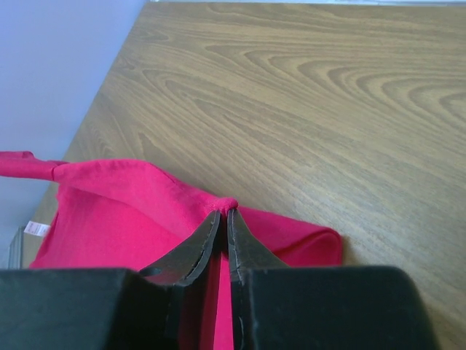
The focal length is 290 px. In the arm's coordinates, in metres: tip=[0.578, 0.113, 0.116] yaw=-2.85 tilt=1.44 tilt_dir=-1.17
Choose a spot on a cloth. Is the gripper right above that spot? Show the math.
Cloth: at (125, 211)
Where the gripper would land: (294, 245)
Offset right in the picture ≈ -0.259 m
Offset up in the picture ≈ 0.102 m
Picture right, in the arm's axes = (cos(yaw), sin(yaw)) = (cos(-2.85), sin(-2.85)) = (-0.958, -0.287)
Picture up, in the arm's axes = (-sin(yaw), cos(yaw)) = (0.287, -0.958)
Move = offset right × picture right + offset up × picture up = -0.259 × (-0.958, -0.287) + 0.102 × (0.287, -0.958) = (0.277, -0.023) m
Goal = tip + move = (0.578, 0.113) + (0.277, -0.023) = (0.855, 0.090) m
Distance to move = √(0.277² + (-0.023)²) = 0.278 m
Lined up (within 0.02 m)? 0.278 ≥ 0.02, so no
